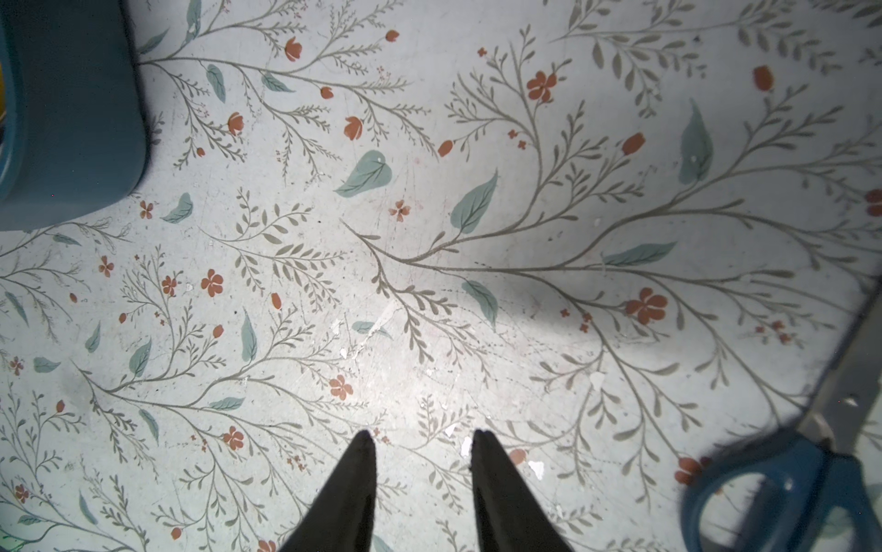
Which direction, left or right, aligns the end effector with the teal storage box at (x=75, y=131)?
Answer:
left
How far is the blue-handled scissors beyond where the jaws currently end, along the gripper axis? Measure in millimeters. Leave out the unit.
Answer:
12
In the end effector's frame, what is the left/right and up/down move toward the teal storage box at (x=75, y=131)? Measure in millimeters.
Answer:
left by 183, up by 77
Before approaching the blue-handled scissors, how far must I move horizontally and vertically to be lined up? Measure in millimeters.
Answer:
right by 147, down by 46
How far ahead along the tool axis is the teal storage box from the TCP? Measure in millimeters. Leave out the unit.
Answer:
108
